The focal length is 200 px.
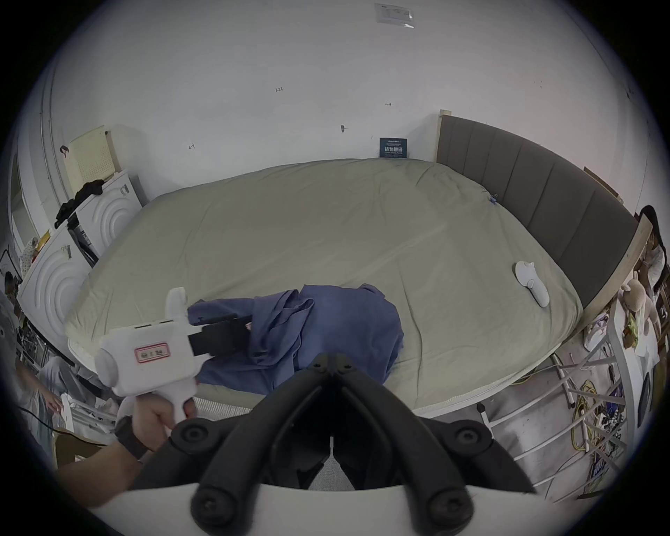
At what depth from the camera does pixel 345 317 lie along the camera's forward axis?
0.263m

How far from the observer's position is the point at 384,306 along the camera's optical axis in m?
0.282

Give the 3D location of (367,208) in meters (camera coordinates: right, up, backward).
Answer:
(0.100, 0.184, -0.583)

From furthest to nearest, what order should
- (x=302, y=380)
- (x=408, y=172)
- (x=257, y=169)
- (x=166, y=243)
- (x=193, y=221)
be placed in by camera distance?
(x=257, y=169), (x=408, y=172), (x=193, y=221), (x=166, y=243), (x=302, y=380)

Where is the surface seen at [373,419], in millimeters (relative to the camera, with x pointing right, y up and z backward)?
(13, -51, -54)

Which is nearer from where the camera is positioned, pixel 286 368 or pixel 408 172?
pixel 286 368

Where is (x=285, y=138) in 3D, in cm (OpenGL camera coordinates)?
(-29.1, 76.4, -98.4)

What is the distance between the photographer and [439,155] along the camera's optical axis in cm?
93.6

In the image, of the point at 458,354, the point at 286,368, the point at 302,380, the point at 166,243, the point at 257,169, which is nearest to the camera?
the point at 302,380

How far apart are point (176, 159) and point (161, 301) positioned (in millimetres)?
1201

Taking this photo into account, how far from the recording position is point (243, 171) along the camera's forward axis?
1.091m

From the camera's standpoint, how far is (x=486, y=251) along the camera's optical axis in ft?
1.381

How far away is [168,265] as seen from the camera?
1.518 feet

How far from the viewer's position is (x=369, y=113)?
0.904 meters

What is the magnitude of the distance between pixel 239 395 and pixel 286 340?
14.1cm

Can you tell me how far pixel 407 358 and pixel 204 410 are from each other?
1.165 feet

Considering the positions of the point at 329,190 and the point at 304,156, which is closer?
the point at 329,190

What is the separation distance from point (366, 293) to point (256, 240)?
352 millimetres

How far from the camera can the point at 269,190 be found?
2.443ft

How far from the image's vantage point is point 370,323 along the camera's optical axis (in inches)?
10.13

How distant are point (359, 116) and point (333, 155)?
11.33 inches

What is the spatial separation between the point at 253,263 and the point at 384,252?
305mm

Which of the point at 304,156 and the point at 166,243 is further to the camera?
the point at 304,156
